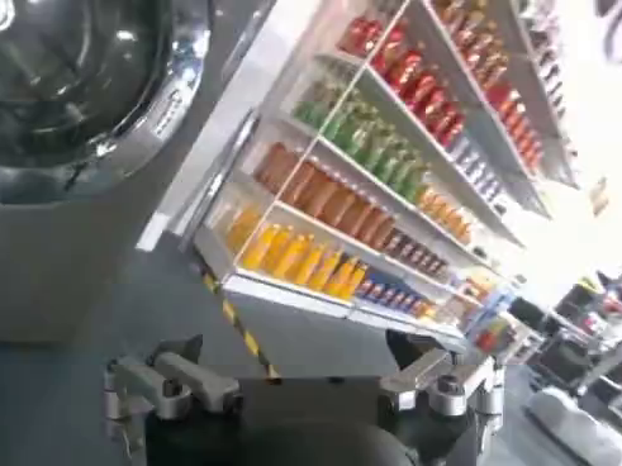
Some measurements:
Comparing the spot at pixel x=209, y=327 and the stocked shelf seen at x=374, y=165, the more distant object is the stocked shelf seen at x=374, y=165.
